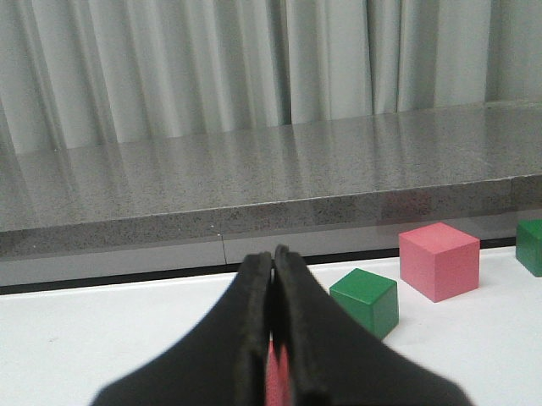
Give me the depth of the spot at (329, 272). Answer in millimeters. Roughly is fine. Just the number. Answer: 546
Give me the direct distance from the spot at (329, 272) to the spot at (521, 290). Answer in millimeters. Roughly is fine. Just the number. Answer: 217
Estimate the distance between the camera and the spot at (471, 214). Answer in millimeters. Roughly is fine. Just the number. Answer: 541
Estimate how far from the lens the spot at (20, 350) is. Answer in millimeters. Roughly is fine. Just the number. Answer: 470
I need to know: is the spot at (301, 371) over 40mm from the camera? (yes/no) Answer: Yes
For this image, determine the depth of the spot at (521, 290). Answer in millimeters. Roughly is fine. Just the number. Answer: 461
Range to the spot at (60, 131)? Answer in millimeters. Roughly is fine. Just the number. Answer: 1166
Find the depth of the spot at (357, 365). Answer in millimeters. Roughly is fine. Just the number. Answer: 64
